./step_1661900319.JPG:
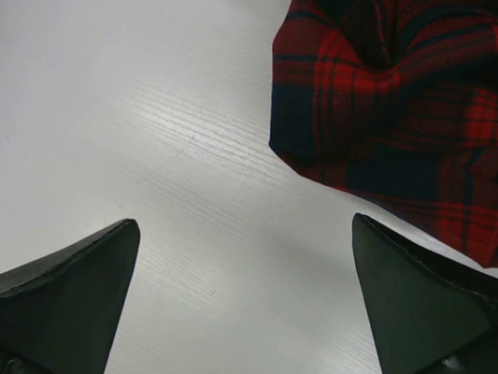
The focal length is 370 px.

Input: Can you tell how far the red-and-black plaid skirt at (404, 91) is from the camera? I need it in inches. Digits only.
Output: 5.7
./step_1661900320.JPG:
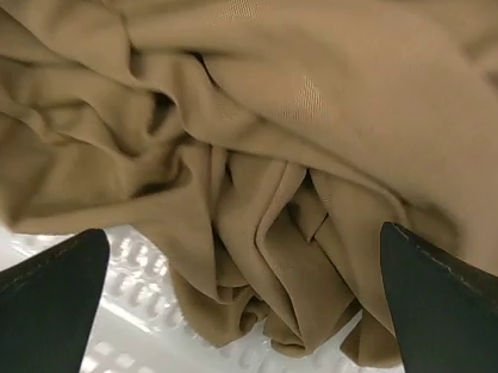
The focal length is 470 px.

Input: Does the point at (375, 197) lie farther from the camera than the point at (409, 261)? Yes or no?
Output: yes
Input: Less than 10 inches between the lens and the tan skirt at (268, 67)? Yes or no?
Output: yes
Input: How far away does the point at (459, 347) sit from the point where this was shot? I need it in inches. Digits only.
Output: 3.6
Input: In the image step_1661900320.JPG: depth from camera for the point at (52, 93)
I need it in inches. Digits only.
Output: 6.8
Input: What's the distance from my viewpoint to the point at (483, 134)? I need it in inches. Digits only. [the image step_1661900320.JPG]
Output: 5.0
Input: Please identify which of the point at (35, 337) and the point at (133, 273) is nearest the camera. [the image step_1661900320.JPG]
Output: point at (35, 337)
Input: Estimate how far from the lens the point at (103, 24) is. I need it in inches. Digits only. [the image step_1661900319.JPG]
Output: 13.4
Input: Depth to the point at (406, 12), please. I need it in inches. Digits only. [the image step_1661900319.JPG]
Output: 6.3
